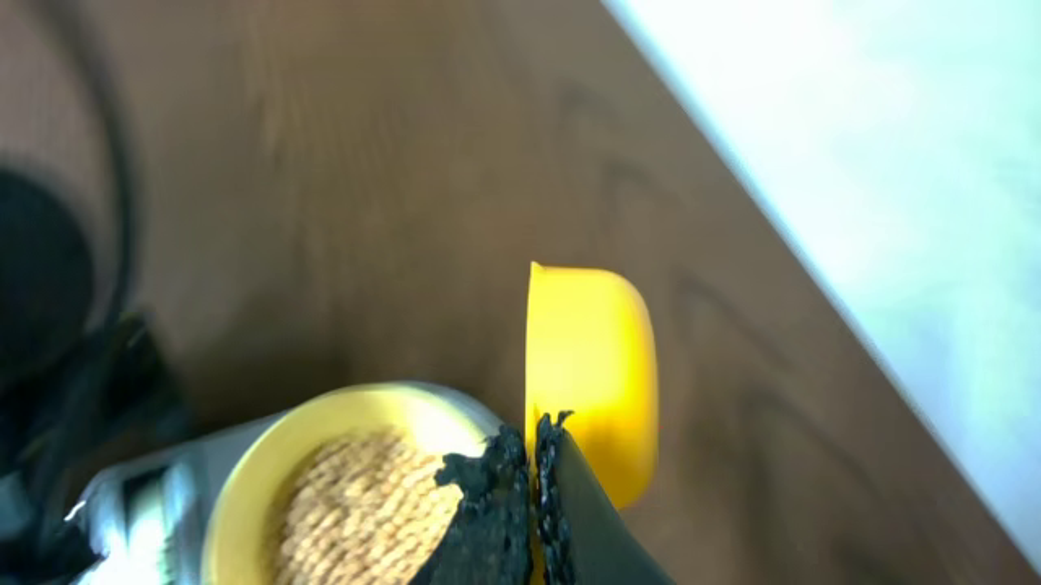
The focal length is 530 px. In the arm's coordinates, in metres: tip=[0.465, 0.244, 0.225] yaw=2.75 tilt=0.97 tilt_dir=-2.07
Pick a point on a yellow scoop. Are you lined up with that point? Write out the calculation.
Yellow scoop: at (594, 374)
Going straight down, the gripper lands at: (457, 560)
Gap right in the image ~ 0.017 m
Gap up in the image ~ 0.023 m
Image right, in the arm's axes = (cos(yaw), sin(yaw)) = (cos(2.75), sin(2.75)) = (-0.924, 0.382)
Image up, in the arm's axes = (-sin(yaw), cos(yaw)) = (-0.382, -0.924)
Move = gap right * image right + gap up * image up = 0.017 * (-0.924, 0.382) + 0.023 * (-0.382, -0.924) = (-0.024, -0.015) m
Goal = tip + move = (0.465, 0.244) + (-0.024, -0.015) = (0.441, 0.229) m
Length of the move = sqrt((-0.024)**2 + (-0.015)**2) = 0.028 m
Lined up (within 0.02 m)? 0.028 >= 0.02, so no
